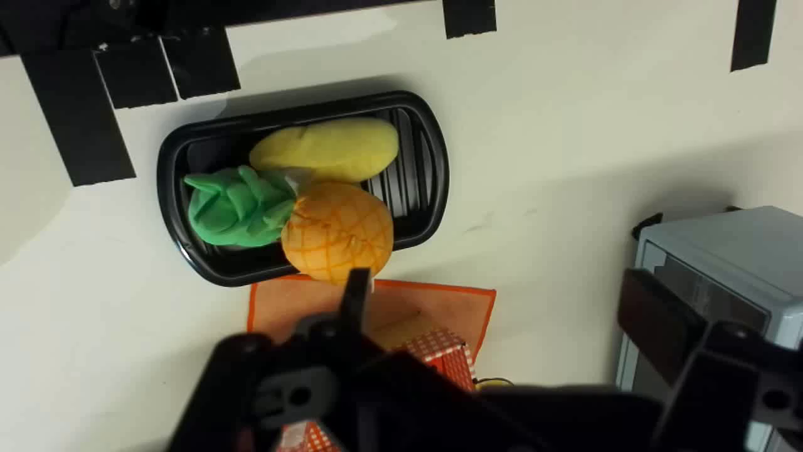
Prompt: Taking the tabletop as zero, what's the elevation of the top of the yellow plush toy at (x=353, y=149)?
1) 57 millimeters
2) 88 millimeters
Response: 1

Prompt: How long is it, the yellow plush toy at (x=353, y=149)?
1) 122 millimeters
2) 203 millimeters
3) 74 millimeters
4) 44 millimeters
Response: 1

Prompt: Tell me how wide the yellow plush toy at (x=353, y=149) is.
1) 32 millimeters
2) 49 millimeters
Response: 2

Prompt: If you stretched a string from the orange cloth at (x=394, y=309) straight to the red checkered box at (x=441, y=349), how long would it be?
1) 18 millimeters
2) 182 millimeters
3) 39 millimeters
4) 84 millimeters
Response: 4

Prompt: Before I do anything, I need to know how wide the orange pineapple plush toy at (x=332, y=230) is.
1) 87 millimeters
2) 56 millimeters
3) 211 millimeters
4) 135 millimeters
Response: 1

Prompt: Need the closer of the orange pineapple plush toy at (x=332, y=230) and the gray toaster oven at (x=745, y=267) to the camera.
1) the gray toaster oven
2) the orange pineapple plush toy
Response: 2

